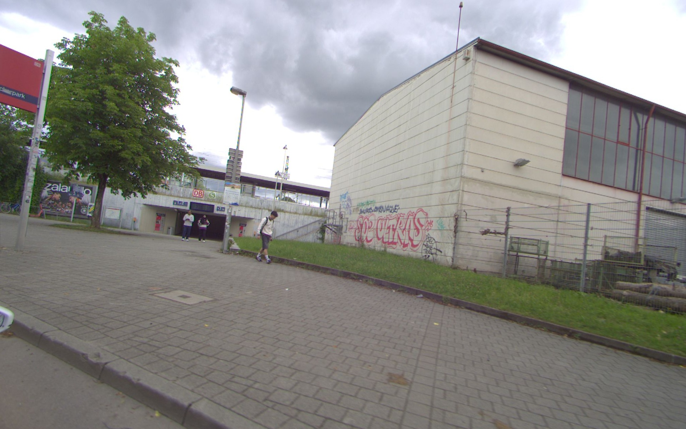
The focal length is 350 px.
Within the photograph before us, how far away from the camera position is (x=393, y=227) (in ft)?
61.5

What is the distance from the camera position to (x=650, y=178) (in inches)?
681

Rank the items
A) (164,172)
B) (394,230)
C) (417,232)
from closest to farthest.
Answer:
(417,232) → (394,230) → (164,172)

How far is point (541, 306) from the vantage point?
6661 mm

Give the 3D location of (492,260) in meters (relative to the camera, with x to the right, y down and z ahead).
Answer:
(5.95, 1.40, 14.16)

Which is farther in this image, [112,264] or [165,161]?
[165,161]

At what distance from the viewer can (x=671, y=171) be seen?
17.5 metres

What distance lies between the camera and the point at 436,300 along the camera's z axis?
25.1 feet

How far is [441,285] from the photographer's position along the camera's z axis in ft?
27.2

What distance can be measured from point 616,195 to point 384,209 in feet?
36.1

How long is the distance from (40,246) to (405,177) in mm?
14482

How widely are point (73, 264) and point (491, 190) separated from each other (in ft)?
44.1

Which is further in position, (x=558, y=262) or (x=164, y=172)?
(x=164, y=172)

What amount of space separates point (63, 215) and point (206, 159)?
64.1ft

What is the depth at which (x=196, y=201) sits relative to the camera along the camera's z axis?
3360 cm

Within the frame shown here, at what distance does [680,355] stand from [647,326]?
1215mm

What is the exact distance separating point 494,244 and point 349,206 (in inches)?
509

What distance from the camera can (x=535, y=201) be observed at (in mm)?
14838

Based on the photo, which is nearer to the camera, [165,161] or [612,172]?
[612,172]

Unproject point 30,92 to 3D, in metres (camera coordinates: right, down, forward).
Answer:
(-6.20, -2.49, 6.96)

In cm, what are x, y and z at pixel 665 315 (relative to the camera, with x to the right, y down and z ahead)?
(612, 167, 672)

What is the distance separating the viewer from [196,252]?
41.3 feet

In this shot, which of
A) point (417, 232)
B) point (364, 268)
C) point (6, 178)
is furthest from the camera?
point (6, 178)
